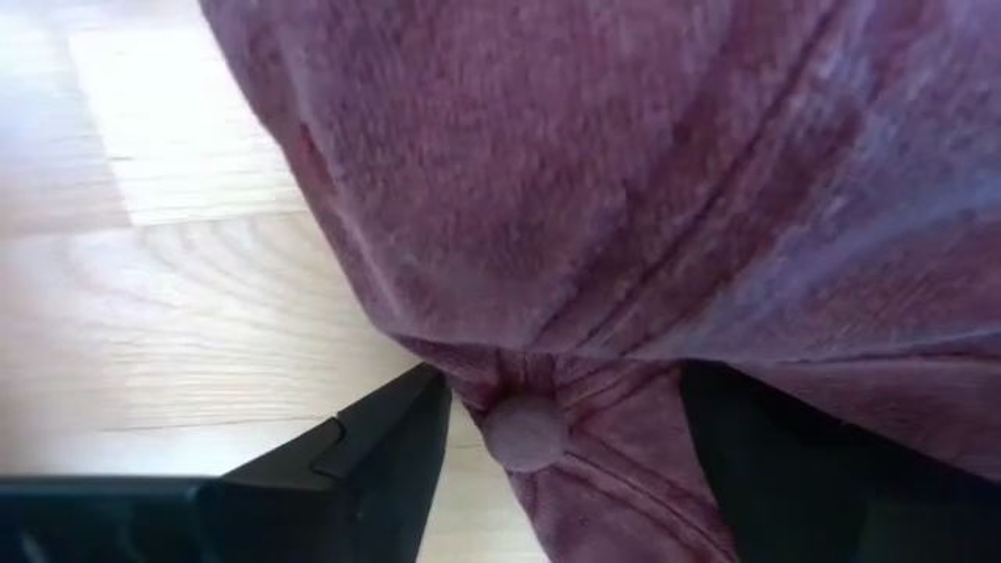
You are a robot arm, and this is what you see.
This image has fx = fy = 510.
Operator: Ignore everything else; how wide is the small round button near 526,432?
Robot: Close to 16 mm.
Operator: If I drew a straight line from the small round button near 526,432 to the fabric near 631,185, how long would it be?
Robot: Straight line: 54 mm.
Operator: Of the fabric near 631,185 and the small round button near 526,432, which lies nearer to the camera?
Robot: The fabric is closest.
